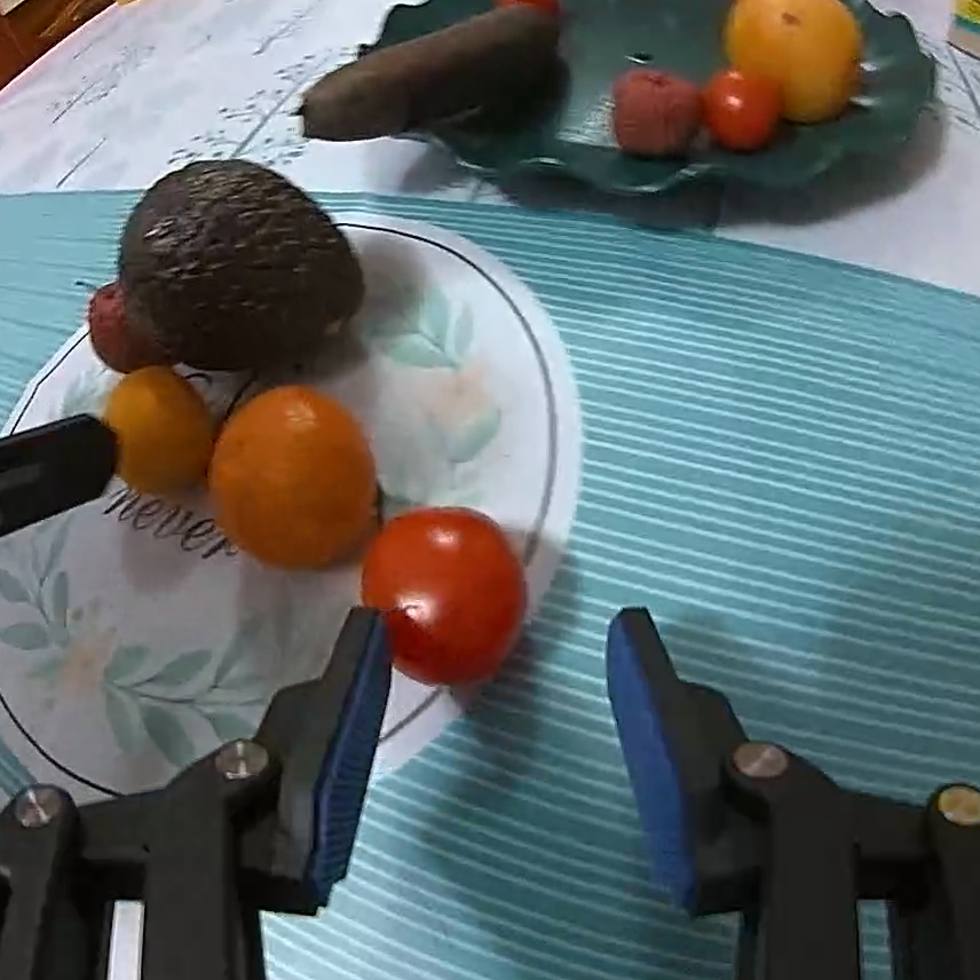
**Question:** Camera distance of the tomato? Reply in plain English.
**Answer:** Somewhere near 12.7 cm.

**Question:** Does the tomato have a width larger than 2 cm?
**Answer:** Yes.

